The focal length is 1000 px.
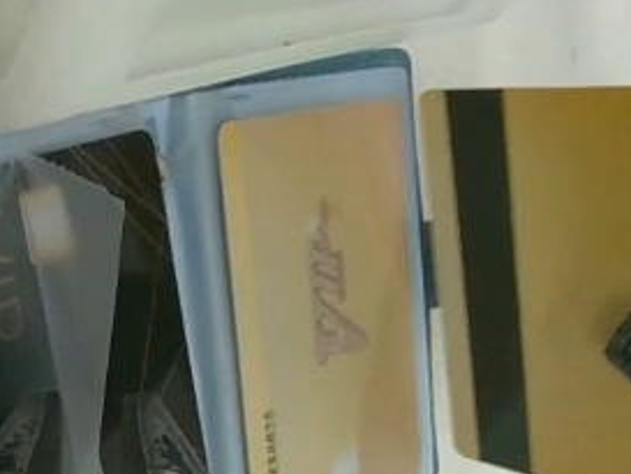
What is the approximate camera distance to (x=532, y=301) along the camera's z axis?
0.209 metres

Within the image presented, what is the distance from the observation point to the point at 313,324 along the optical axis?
201mm

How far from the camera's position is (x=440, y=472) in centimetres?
26.4

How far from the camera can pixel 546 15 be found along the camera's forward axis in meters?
0.298

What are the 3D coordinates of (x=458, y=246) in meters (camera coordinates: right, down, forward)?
(0.028, 0.002, 0.216)

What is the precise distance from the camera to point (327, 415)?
0.206 meters

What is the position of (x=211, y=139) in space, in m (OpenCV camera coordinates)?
(-0.019, -0.017, 0.180)

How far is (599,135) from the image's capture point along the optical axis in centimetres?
19.1

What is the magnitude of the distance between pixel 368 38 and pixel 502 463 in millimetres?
101

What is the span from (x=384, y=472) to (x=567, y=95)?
8.7 centimetres

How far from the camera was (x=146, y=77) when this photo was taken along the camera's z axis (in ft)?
0.438

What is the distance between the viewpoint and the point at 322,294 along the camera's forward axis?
0.665 feet

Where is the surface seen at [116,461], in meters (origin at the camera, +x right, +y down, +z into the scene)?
(-0.031, 0.035, 0.153)

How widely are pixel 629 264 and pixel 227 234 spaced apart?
7.2cm

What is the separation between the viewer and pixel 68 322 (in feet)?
0.493
